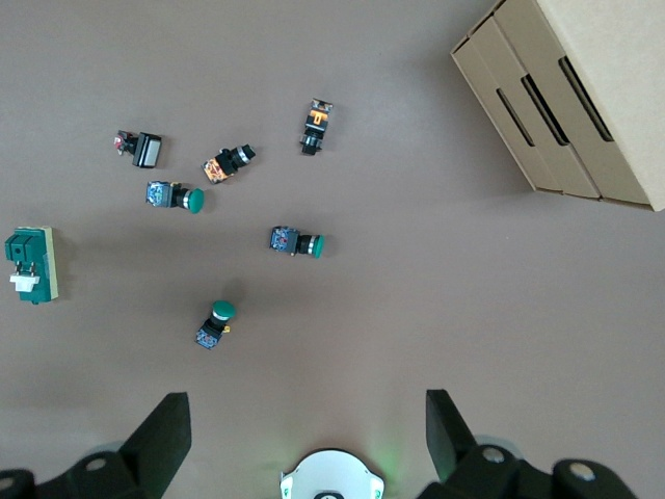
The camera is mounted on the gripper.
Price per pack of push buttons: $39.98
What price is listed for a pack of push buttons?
$39.98 per pack

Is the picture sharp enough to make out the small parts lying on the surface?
Yes, the small parts are reasonably sharp and easy to make out.

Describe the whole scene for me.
Several small electrical-looking parts, some with blue bodies and round green ends, are scattered over a plain grey surface. A pale cabinet-like object with dark slots sits in the upper right corner. Black gripper fingers and a white rounded device show along the bottom edge.

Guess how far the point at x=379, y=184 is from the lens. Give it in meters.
0.616 metres

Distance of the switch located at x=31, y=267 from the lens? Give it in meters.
0.621 metres

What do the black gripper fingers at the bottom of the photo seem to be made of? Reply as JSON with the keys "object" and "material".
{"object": "black gripper fingers", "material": "plastic or coated metal"}

